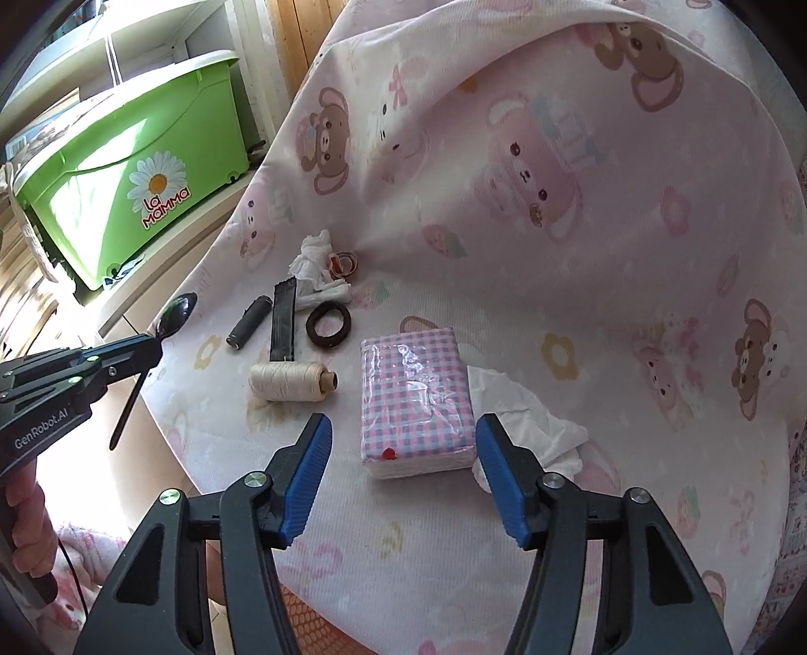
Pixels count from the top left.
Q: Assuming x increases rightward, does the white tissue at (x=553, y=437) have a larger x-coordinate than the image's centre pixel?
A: yes
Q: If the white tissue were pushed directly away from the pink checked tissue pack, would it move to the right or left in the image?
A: right
